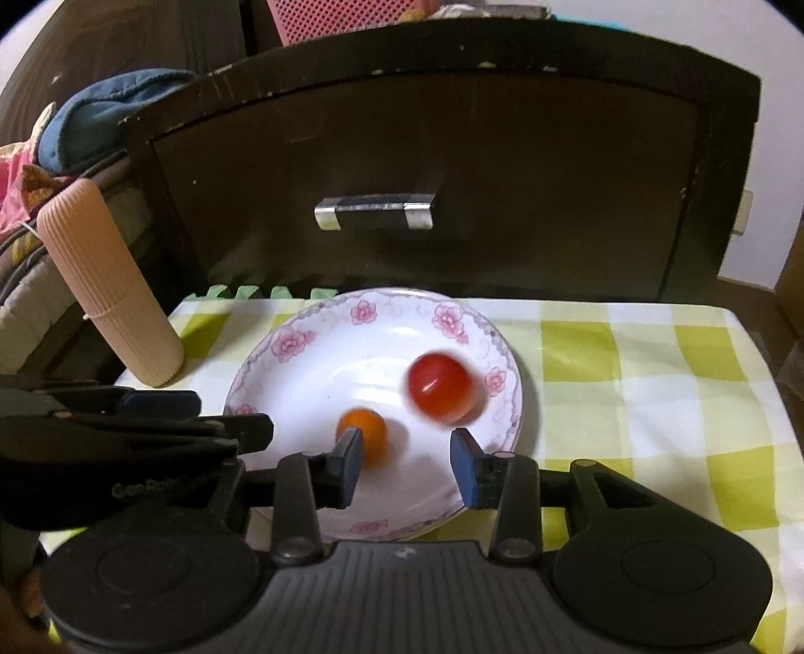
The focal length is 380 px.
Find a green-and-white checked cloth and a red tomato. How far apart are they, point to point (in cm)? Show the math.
Green-and-white checked cloth: at (643, 383), depth ≈ 21.7 cm
Red tomato: at (441, 386), depth ≈ 21.0 cm
Offset in the image plane ≈ 14.2 cm
Depth offset = 21.7 − 21.0 = 0.7 cm
Total distance = √(offset in the image plane² + depth offset²) = √(14.2² + 0.7²) = 14.2 cm
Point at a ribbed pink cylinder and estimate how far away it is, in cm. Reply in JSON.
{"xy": [108, 287], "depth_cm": 21.1}
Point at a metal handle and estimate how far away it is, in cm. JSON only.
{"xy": [375, 212], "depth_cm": 25.5}
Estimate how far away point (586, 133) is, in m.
0.187
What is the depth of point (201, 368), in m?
0.298
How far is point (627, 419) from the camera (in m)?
0.205
